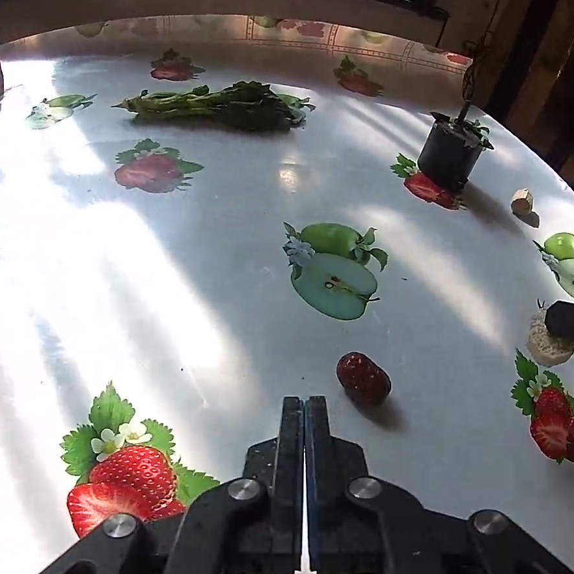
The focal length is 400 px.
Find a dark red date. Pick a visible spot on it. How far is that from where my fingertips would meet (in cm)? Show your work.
Where the fingertips would meet: pixel (303, 407), depth: about 13.1 cm
Dark red date: pixel (363, 378), depth: about 20.7 cm
Ahead = object depth - fingertip depth = 20.7 - 13.1 = 7.6 cm
Right of the fingertips: about 3.2 cm
Down from the fingertips: about 0.5 cm
Distance = sqrt(ahead^2 + right^2 + down^2) = sqrt(7.6^2 + 3.2^2 + 0.5^2) = 8.3 cm
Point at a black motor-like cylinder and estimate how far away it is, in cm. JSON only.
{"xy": [451, 155], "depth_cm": 36.2}
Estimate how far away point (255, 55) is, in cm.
49.7
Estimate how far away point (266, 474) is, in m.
0.086
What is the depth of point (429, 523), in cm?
6.7
